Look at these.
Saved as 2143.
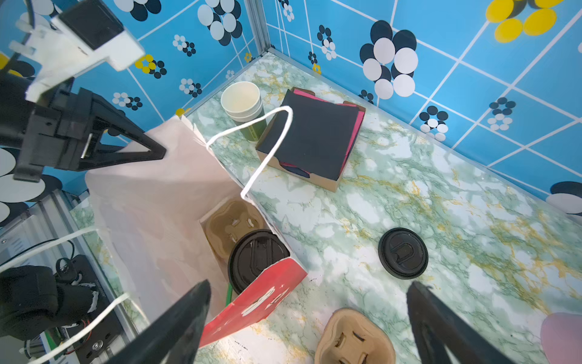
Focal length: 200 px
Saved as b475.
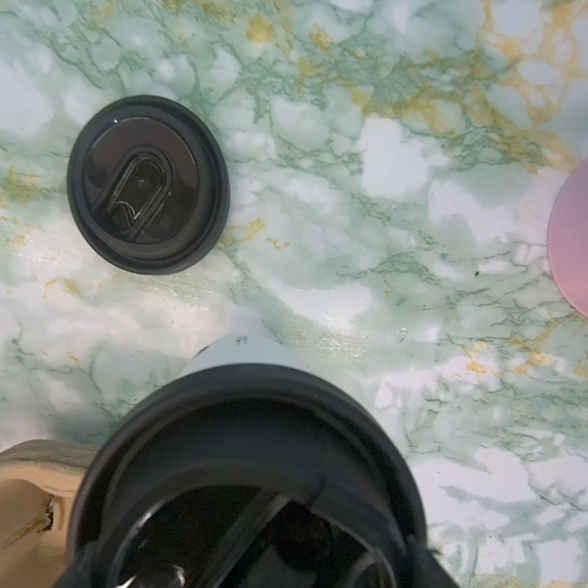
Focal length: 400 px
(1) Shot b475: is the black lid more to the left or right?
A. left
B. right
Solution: A. left
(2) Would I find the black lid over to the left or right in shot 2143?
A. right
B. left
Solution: A. right
